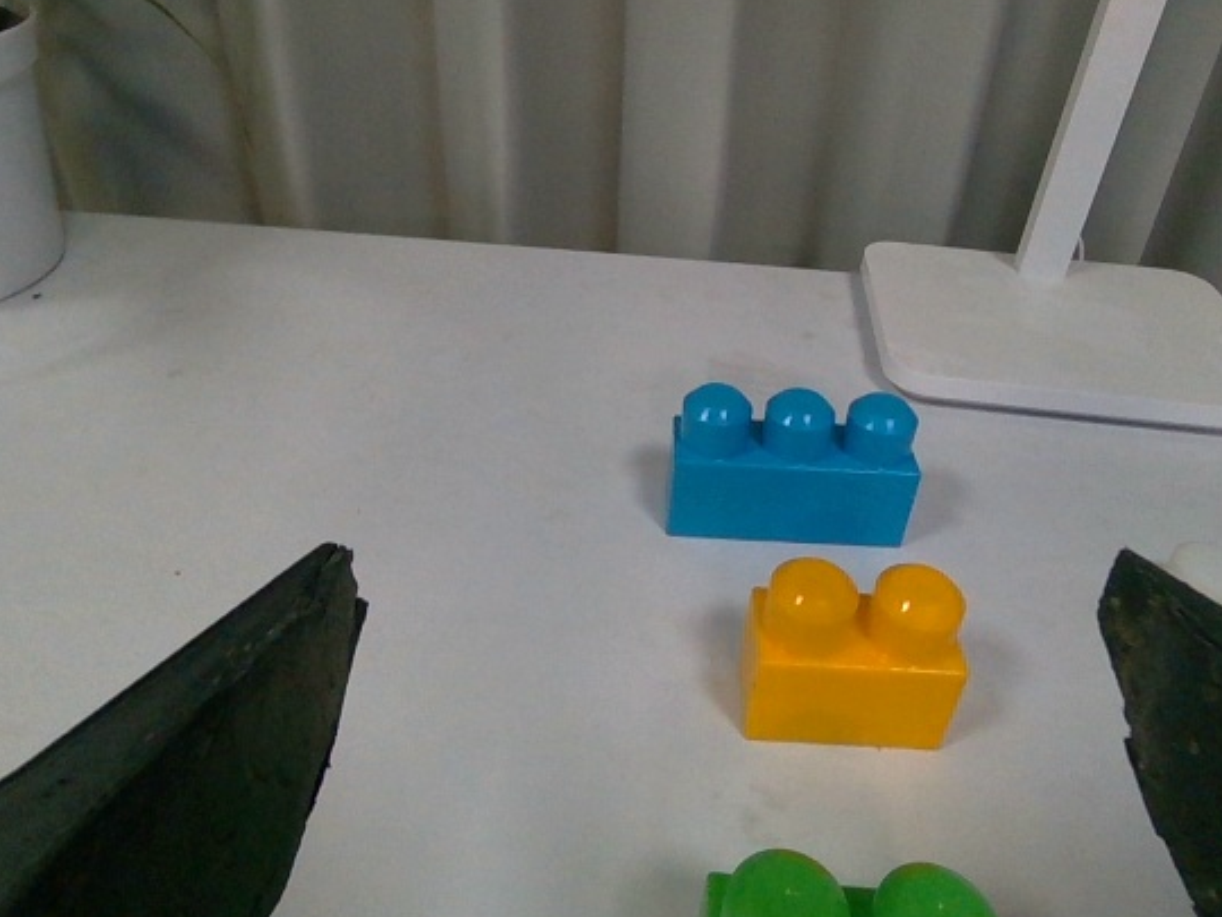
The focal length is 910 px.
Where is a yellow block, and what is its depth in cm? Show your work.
Position in the image: (845, 669)
Edge pixels: (746, 646), (965, 660)
Apparent span = sqrt((965 - 746)**2 + (660 - 646)**2) = 219 px
Real span ~ 6.7 cm
Distance = focal length * real span / apparent span = 910 * 6.7 / 219 = 27.8 cm
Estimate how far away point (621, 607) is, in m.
0.344
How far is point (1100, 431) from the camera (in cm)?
46.7
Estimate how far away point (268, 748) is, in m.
0.080
